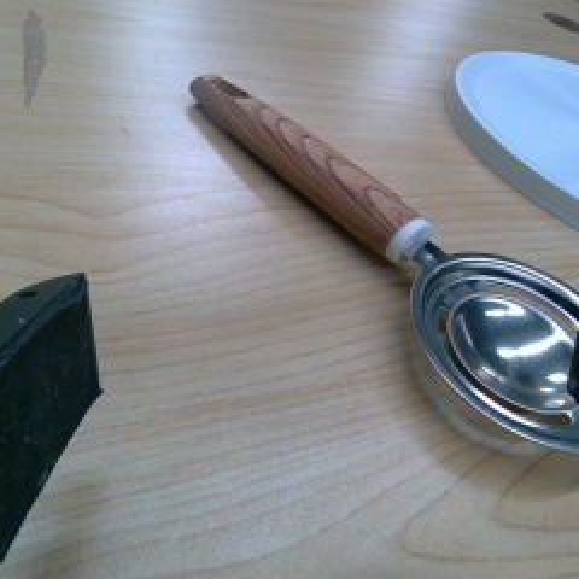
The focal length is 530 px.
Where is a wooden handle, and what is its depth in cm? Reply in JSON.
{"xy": [353, 199], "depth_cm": 17.9}
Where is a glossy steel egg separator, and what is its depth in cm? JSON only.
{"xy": [495, 312], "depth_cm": 16.1}
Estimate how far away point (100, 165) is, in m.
0.185
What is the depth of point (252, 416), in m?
0.132
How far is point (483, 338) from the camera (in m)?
0.153
